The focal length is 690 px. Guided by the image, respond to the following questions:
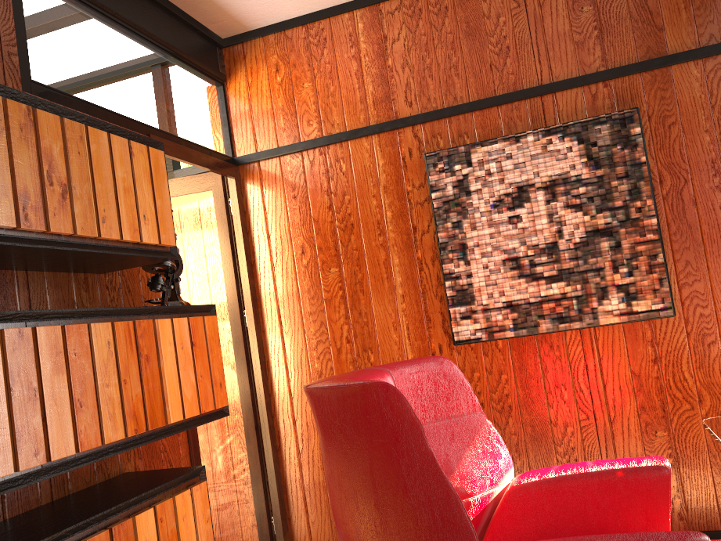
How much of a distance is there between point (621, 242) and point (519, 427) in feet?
2.95

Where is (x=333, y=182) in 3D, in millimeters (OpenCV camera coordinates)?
(-130, -418, 3313)

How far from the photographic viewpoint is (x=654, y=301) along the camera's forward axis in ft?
9.24

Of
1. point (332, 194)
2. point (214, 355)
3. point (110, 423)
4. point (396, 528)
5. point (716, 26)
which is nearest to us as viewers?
point (396, 528)

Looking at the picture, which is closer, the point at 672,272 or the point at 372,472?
the point at 372,472

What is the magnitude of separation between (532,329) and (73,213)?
1911mm

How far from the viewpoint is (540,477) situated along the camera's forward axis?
163cm

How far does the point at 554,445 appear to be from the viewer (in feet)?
9.74

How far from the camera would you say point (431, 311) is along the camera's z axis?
315 cm

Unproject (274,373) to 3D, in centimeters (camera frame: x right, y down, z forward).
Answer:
(-42, 50, 338)

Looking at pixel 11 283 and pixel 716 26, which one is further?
pixel 716 26

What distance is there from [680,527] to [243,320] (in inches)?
83.5

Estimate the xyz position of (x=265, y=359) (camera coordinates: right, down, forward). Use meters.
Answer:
(-0.46, 0.44, 3.39)

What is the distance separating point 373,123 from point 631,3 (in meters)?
1.21

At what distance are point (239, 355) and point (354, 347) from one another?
570 mm

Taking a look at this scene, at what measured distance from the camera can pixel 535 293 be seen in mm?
2961

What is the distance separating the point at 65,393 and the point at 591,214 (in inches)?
84.1

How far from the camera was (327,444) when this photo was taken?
138 cm

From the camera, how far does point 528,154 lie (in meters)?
2.98

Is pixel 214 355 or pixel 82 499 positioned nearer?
pixel 82 499

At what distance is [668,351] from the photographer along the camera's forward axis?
285cm

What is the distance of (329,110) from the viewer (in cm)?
333

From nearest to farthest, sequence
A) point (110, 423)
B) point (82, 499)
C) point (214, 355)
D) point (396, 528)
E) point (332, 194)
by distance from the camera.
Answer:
point (396, 528), point (110, 423), point (82, 499), point (214, 355), point (332, 194)
